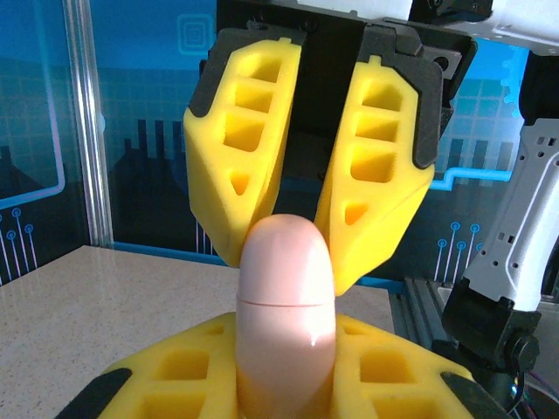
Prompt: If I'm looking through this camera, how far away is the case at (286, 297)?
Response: Approx. 0.060 metres.

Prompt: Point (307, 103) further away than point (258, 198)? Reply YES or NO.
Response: YES.

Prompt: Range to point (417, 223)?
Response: Approx. 0.684 metres.

